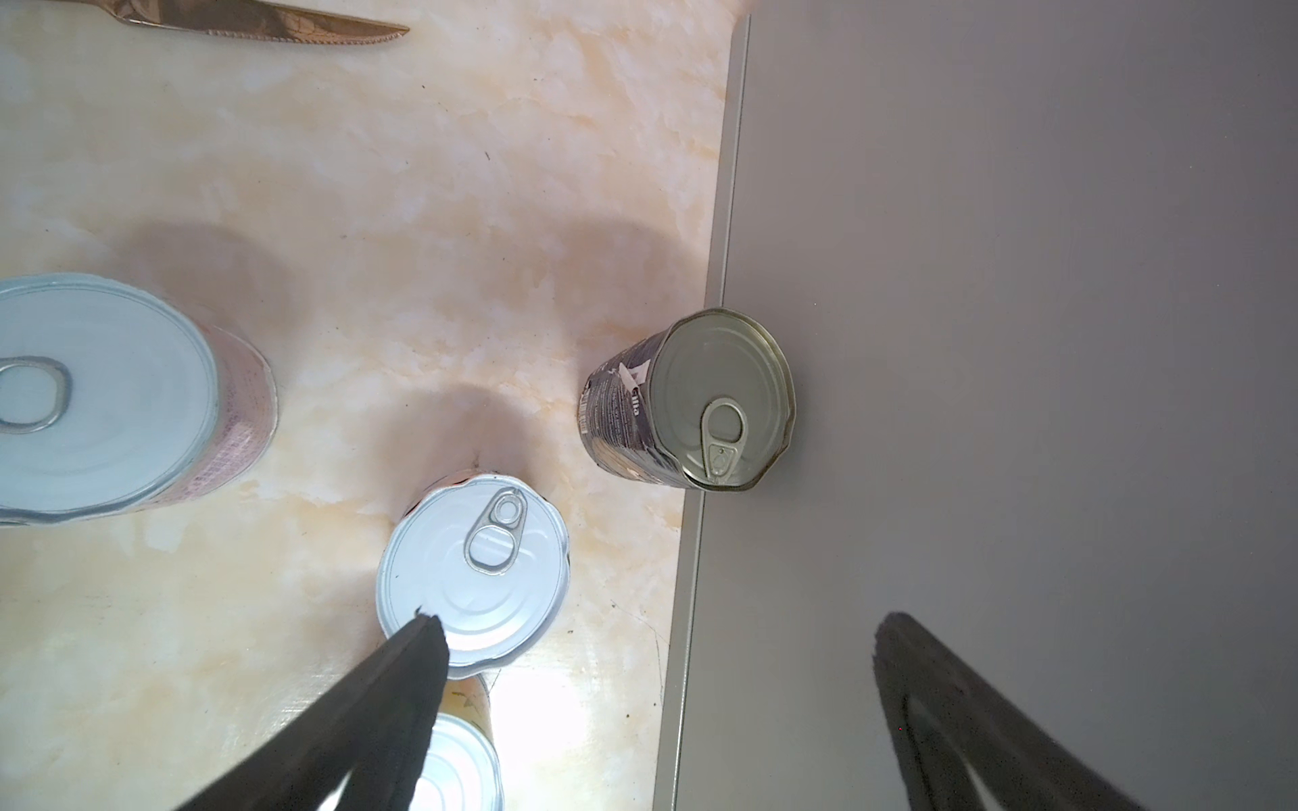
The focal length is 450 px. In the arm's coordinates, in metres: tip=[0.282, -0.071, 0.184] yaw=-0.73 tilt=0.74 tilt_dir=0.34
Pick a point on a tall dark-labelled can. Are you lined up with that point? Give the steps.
Tall dark-labelled can: pixel (687, 409)
Where the gripper would land if lowered vertically: (545, 553)
Gap right in the picture ≈ 0.047 m
Gap up in the picture ≈ 0.057 m
Picture right, in the arm's axes = (cos(yaw), sin(yaw)) = (cos(-0.73), sin(-0.73)) = (0.745, -0.667)
Picture up, in the arm's axes = (-sin(yaw), cos(yaw)) = (0.667, 0.745)
Move = gap right * picture right + gap up * picture up = 0.047 * (0.745, -0.667) + 0.057 * (0.667, 0.745) = (0.073, 0.011) m
Goal = tip + move = (0.282, -0.071) + (0.073, 0.011) = (0.355, -0.060) m
Length of the move = sqrt(0.073^2 + 0.011^2) = 0.074 m
Lined up (within 0.02 m)? 0.074 >= 0.02, so no
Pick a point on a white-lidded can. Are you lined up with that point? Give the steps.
White-lidded can: pixel (137, 395)
Where the gripper would land if lowered vertically: (545, 553)
Gap right in the picture ≈ -0.136 m
Gap up in the picture ≈ 0.057 m
Picture right, in the arm's axes = (cos(yaw), sin(yaw)) = (cos(-0.73), sin(-0.73)) = (0.745, -0.667)
Picture up, in the arm's axes = (-sin(yaw), cos(yaw)) = (0.667, 0.745)
Move = gap right * picture right + gap up * picture up = -0.136 * (0.745, -0.667) + 0.057 * (0.667, 0.745) = (-0.063, 0.133) m
Goal = tip + move = (0.282, -0.071) + (-0.063, 0.133) = (0.219, 0.062) m
Length of the move = sqrt((-0.063)^2 + 0.133^2) = 0.147 m
Lined up (within 0.02 m)? 0.147 >= 0.02, so no
